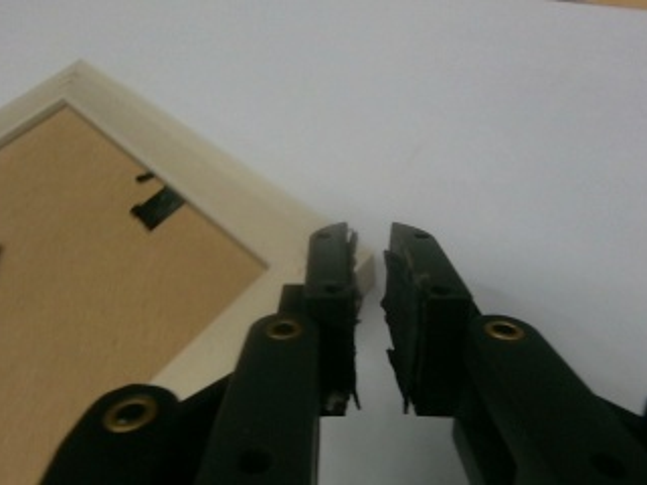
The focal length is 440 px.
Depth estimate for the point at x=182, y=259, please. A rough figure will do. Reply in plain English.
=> About 164mm.
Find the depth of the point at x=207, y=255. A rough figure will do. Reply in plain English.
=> 163mm, roughly.
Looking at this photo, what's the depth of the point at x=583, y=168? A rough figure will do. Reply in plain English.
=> The depth is 165mm.
